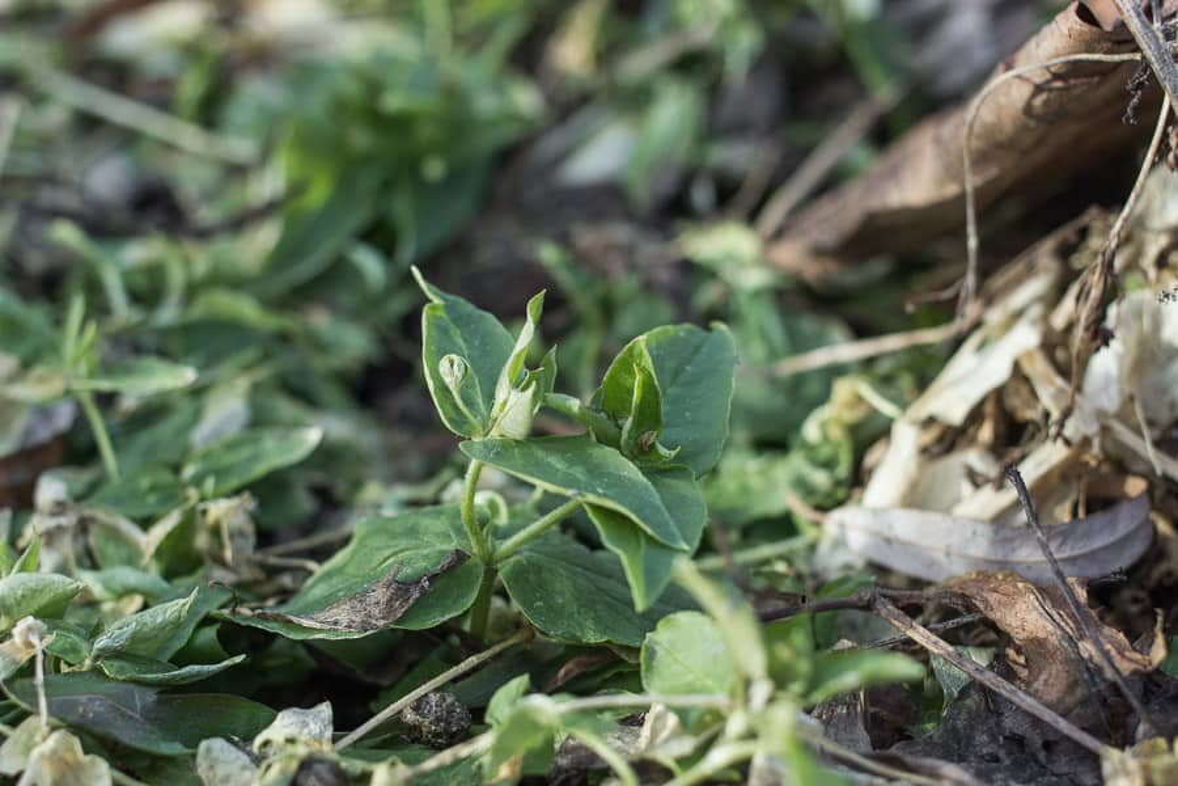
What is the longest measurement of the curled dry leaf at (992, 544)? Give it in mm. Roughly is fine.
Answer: about 35 millimeters
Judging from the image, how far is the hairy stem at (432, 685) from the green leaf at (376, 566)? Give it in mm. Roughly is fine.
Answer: about 13 millimeters
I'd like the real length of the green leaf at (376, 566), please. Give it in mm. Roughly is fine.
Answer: about 25 millimeters
